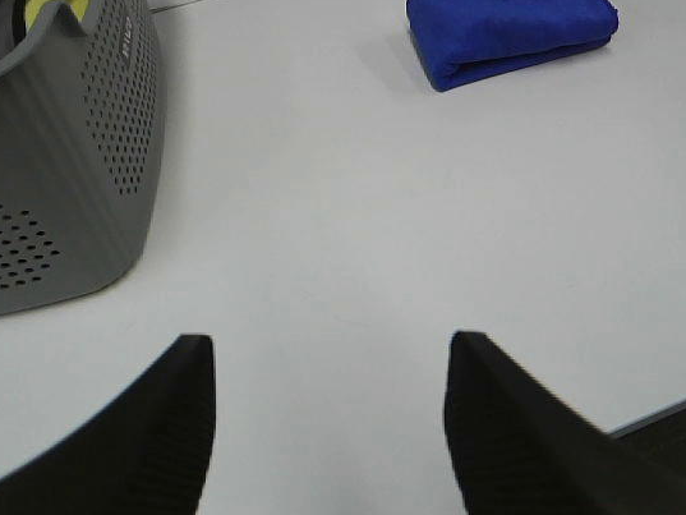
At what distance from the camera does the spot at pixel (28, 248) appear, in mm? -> 393 mm
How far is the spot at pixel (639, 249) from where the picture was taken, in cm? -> 43.6 cm
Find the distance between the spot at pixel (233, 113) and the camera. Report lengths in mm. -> 558 mm
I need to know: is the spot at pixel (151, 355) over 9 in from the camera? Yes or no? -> yes
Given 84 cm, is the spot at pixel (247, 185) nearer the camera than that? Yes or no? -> yes
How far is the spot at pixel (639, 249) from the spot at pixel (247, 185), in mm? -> 291 mm
